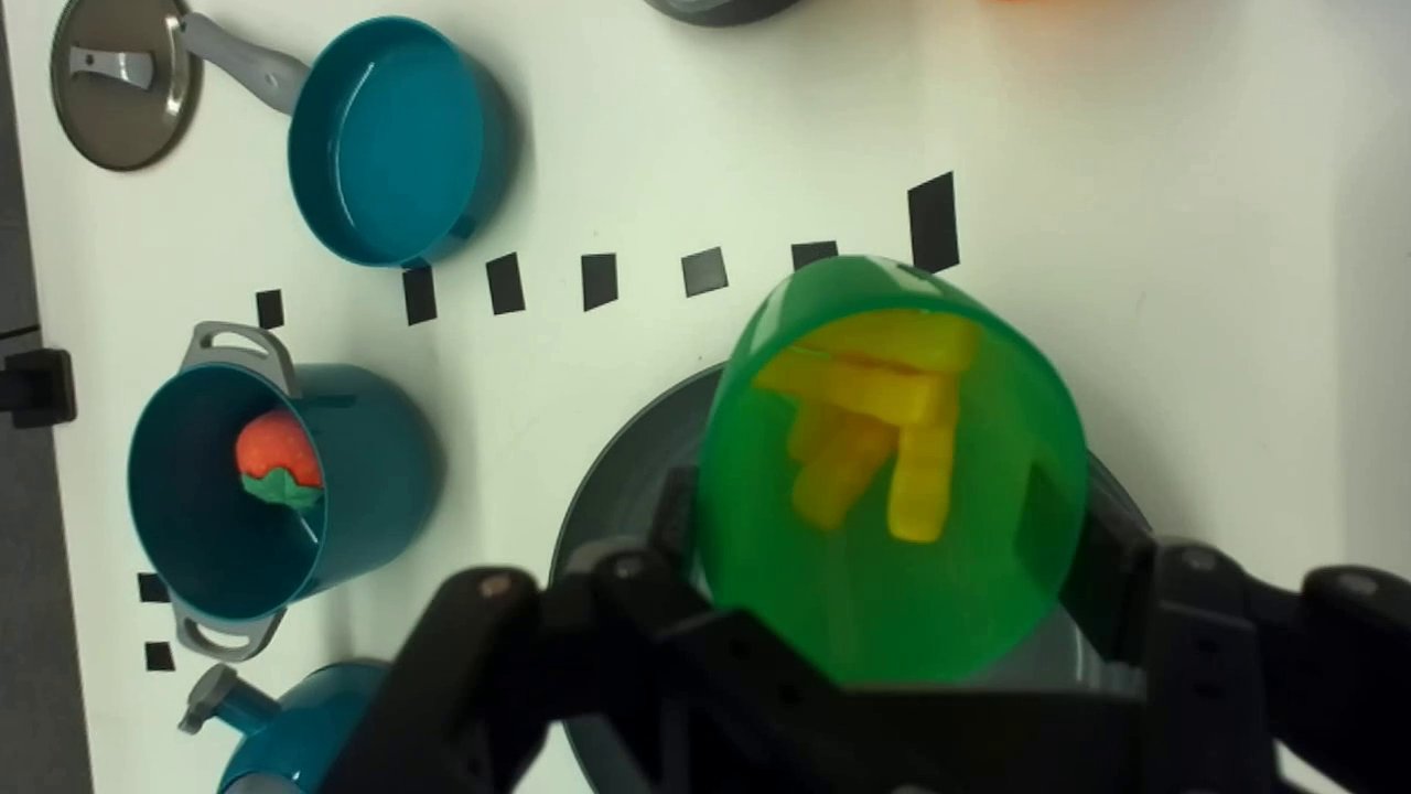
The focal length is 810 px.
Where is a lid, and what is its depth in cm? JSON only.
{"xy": [131, 105], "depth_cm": 44.8}
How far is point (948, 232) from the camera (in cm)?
31.8
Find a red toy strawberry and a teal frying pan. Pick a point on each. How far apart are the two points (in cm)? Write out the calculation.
Red toy strawberry: at (272, 443), depth ~ 38.0 cm
Teal frying pan: at (392, 145), depth ~ 39.8 cm
Difference in the image plane ~ 15.4 cm
Depth difference = 39.8 - 38.0 = 1.8 cm
Straight-line distance = sqrt(difference in the image plane**2 + depth difference**2) = sqrt(15.4**2 + 1.8**2) = 15.5 cm
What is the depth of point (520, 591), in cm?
11.2
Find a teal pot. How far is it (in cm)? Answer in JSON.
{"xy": [381, 463], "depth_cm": 37.0}
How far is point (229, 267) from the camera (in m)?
0.44
